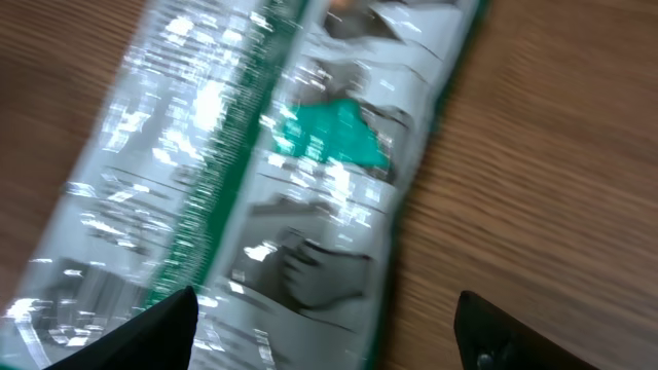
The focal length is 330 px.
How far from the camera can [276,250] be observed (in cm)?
11.2

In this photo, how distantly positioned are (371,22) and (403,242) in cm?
8.0

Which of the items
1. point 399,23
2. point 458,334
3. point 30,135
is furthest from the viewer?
point 30,135

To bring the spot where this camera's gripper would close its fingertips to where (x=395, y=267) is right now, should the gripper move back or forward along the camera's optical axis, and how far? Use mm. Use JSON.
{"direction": "forward", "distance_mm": 26}

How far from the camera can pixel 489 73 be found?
0.415 ft

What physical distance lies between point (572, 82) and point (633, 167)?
0.118 feet

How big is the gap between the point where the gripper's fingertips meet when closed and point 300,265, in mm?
17

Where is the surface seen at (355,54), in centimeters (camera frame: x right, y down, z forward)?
(1.0, -4.6, 11.8)

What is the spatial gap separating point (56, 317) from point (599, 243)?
19.4 cm

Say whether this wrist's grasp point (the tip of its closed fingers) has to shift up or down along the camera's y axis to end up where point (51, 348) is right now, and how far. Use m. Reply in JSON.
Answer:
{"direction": "down", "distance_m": 0.025}

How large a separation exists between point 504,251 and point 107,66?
18.8cm

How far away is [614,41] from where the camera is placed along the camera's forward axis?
4.78 inches

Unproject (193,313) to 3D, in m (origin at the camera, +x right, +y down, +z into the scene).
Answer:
(-0.037, 0.037, 0.094)

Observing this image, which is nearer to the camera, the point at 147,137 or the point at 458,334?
the point at 458,334

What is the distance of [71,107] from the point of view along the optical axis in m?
0.156

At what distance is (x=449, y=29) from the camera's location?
114 mm

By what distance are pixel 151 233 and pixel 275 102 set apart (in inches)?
2.65

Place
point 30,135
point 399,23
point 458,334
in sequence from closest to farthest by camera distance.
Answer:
point 458,334
point 399,23
point 30,135

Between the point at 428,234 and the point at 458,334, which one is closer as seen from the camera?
the point at 458,334

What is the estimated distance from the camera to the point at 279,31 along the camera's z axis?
0.128 meters

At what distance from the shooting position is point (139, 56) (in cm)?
13.8

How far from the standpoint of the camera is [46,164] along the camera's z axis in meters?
0.153

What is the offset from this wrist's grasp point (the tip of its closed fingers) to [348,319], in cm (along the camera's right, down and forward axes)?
(0.7, 0.7, 0.8)

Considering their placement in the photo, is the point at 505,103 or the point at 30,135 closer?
the point at 505,103

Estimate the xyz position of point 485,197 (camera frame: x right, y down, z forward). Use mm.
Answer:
(58, 5, 120)

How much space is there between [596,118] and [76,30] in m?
0.231

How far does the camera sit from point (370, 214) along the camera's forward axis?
0.106 meters
